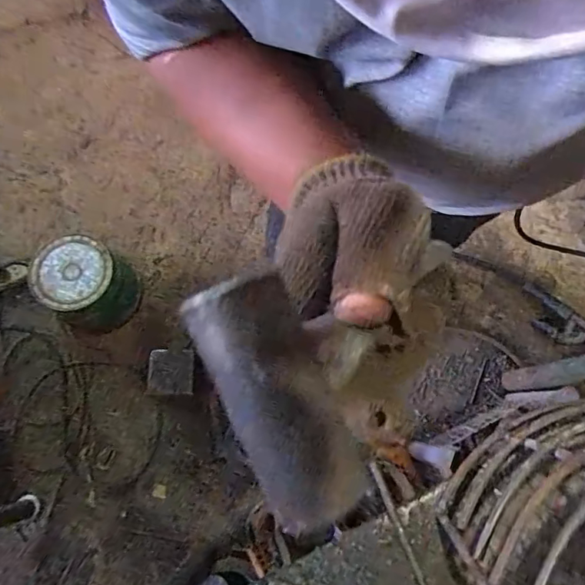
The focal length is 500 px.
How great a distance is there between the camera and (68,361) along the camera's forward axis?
1.16 metres

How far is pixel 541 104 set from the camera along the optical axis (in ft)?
0.87

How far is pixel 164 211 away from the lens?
129.7 cm

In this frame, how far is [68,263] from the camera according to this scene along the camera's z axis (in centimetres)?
107.2

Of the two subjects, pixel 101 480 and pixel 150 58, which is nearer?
pixel 150 58

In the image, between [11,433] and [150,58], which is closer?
[150,58]

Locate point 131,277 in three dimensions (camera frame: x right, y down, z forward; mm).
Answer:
(-386, -36, 1226)

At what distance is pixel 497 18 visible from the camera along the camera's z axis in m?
0.20

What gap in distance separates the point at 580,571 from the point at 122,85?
4.838 ft

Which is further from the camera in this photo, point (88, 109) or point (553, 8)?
point (88, 109)

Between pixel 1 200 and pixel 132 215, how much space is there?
316 mm

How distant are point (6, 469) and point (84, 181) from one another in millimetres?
700

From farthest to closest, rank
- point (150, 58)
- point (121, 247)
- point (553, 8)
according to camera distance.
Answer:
1. point (121, 247)
2. point (150, 58)
3. point (553, 8)

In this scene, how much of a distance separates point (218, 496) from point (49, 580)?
0.37 meters

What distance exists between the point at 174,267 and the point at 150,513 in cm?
56.0

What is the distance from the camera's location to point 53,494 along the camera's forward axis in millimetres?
1098

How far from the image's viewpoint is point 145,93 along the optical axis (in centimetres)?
136.3

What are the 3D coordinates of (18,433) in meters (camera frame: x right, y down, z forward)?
(-0.576, 0.296, 1.091)

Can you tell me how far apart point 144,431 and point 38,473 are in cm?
22.0

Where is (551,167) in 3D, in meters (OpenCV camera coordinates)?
(0.188, -0.090, 0.351)

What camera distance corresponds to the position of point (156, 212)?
1298 millimetres

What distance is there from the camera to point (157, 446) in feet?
3.85

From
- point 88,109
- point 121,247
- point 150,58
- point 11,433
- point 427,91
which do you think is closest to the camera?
point 427,91
